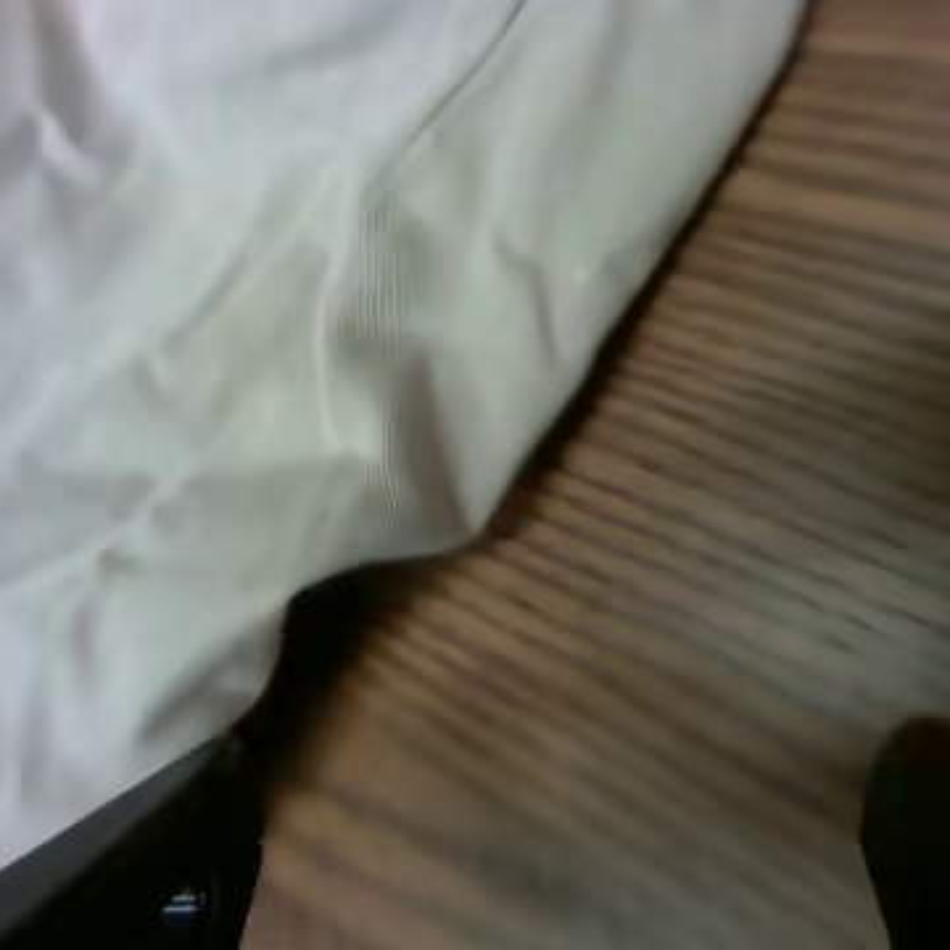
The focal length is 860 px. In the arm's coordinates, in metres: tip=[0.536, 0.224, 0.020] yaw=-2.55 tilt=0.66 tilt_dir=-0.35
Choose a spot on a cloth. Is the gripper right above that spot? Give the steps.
Cloth: at (191, 262)
Where the gripper would land: (637, 741)
Error right in the picture ≈ -0.081 m
Error up in the picture ≈ 0.076 m
Picture right, in the arm's axes = (cos(yaw), sin(yaw)) = (cos(-2.55), sin(-2.55)) = (-0.830, -0.558)
Picture up, in the arm's axes = (-sin(yaw), cos(yaw)) = (0.558, -0.830)
Move = error right * picture right + error up * picture up = -0.081 * (-0.830, -0.558) + 0.076 * (0.558, -0.830) = (0.110, -0.018) m
Goal = tip + move = (0.536, 0.224) + (0.110, -0.018) = (0.646, 0.206) m
Distance to move = sqrt(0.110^2 + (-0.018)^2) = 0.111 m
Lined up (within 0.02 m)? 0.111 >= 0.02, so no
